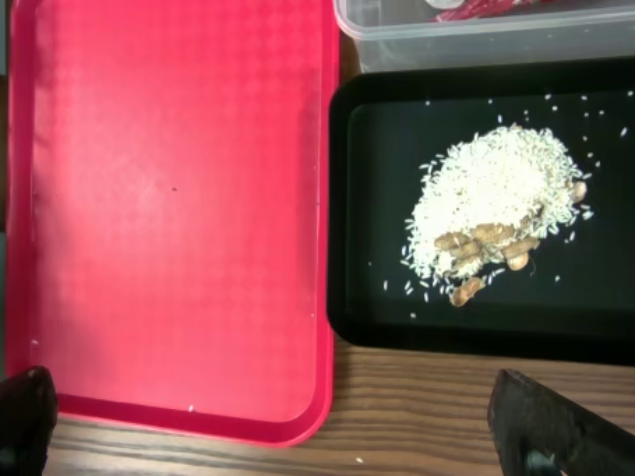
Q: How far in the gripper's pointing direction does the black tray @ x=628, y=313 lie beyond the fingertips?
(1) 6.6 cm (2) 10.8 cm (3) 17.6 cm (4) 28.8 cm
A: 3
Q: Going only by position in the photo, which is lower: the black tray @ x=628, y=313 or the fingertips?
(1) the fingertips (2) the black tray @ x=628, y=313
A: 1
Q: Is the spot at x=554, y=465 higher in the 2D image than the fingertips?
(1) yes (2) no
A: 2
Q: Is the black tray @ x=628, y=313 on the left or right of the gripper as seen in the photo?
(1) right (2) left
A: 1
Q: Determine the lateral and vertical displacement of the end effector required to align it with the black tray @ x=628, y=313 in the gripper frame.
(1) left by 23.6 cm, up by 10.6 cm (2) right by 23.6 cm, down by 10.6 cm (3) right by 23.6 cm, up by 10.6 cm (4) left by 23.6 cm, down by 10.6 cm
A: 2
